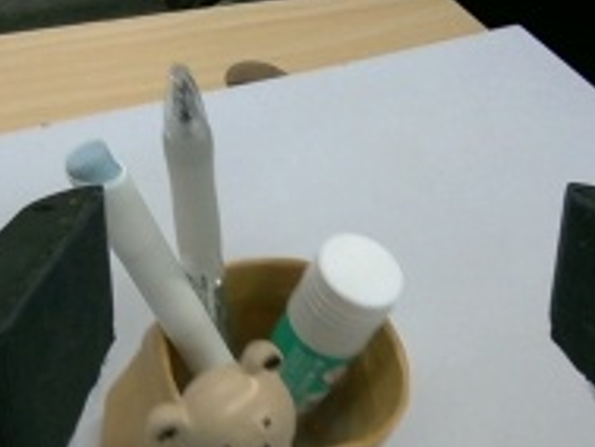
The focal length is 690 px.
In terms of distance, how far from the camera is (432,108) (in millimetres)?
443

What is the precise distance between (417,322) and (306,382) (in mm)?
130

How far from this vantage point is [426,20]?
563 millimetres

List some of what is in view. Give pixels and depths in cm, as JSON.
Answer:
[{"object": "white pen", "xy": [193, 193], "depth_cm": 16.4}, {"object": "white-capped glue stick", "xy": [338, 316], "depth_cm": 18.7}, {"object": "pale-blue-capped pen", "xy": [136, 243], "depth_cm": 16.5}]

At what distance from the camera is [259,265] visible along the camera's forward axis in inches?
8.58

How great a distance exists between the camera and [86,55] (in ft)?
1.33

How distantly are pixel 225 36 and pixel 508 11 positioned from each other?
0.88 meters

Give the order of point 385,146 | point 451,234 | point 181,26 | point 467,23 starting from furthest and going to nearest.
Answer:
point 467,23 > point 181,26 > point 385,146 > point 451,234

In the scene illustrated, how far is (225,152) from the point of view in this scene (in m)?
0.36

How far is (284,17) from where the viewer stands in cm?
50.0

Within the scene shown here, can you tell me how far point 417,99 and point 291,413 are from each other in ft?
1.04

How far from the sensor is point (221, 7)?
0.48m

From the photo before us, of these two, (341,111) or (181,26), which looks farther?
(181,26)

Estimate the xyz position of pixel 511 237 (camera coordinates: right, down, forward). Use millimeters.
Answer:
(119, 7, 386)

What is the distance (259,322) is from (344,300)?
5.8 centimetres

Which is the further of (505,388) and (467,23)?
(467,23)

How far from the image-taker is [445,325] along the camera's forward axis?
330mm

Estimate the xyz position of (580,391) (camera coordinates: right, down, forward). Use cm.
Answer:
(13.3, 7.9, 33.0)
